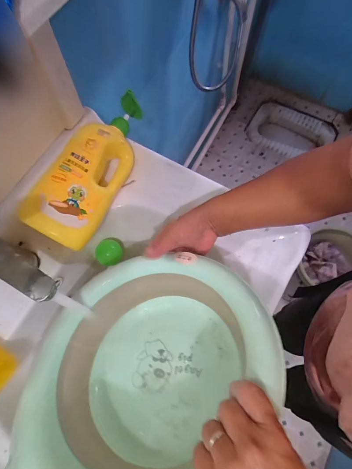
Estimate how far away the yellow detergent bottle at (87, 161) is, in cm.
44.9
